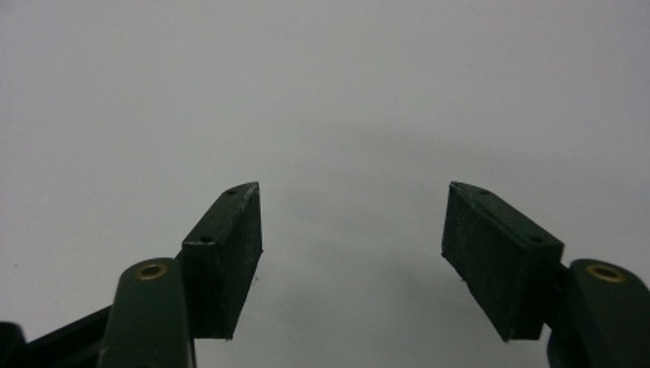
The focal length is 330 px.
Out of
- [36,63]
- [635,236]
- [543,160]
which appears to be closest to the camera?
[635,236]

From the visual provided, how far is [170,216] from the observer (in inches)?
5.47

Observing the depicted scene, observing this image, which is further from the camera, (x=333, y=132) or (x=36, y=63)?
(x=36, y=63)

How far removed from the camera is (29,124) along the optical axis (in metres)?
0.177

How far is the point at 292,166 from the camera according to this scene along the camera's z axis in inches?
5.96

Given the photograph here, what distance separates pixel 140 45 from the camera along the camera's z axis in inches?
8.52

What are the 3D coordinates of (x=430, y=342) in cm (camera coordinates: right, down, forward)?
(3.4, 5.1, 10.7)

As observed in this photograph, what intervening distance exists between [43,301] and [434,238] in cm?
14.6

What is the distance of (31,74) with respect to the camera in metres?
0.203

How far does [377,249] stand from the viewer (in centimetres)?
12.6

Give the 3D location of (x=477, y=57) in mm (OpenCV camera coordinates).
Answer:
(89, -73, 192)

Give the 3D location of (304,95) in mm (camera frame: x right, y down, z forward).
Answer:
(-11, -47, 180)

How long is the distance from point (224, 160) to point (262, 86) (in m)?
0.054

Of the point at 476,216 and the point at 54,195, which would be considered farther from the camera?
the point at 54,195

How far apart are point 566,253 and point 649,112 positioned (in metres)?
0.099

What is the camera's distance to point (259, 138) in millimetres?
163

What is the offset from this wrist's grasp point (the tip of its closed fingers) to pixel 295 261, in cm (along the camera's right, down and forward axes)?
(-2.0, 2.3, 1.3)

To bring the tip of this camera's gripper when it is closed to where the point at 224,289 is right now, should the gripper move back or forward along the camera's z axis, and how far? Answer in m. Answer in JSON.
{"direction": "back", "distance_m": 0.045}

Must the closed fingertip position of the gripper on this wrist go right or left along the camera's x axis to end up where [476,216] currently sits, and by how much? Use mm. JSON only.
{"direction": "right", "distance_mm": 29}

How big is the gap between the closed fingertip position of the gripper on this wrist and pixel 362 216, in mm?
24

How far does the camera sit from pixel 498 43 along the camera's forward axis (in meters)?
0.199

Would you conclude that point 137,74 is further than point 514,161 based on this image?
Yes

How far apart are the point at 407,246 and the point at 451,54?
5.06 inches

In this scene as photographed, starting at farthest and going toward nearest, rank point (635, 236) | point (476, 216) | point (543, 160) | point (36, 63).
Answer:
point (36, 63) > point (543, 160) > point (635, 236) > point (476, 216)

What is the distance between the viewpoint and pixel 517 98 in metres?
0.171

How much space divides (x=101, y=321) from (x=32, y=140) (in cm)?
16.1

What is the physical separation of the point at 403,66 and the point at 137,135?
148 mm
